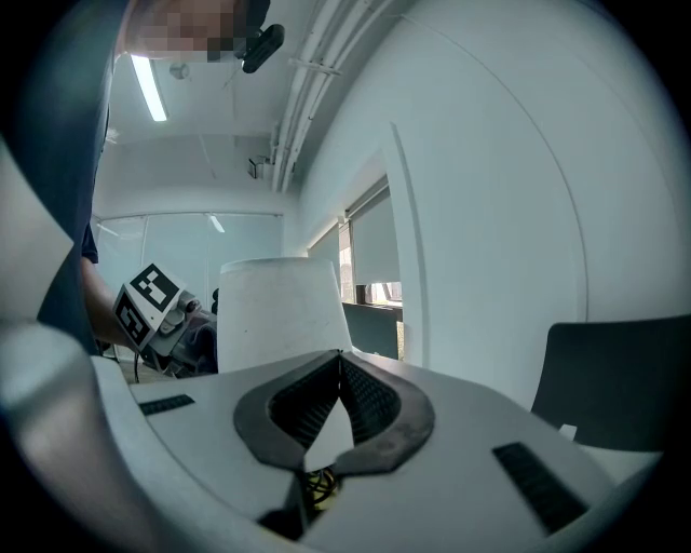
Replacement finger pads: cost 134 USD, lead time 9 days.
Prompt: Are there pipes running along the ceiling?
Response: Yes, several white pipes run along the ceiling.

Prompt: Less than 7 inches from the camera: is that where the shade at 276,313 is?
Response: yes

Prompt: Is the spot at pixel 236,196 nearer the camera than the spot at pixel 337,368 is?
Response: no

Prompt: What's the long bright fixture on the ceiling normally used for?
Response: Lighting the room

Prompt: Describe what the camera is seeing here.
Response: A fisheye view of a white-walled room with dark gripper fingers in front, a white tapered object just beyond them, and a person on the left near a device carrying black-and-white square markers.

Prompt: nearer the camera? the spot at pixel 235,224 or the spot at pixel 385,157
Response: the spot at pixel 385,157

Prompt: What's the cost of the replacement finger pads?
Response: The replacement finger pads cost 134 USD.

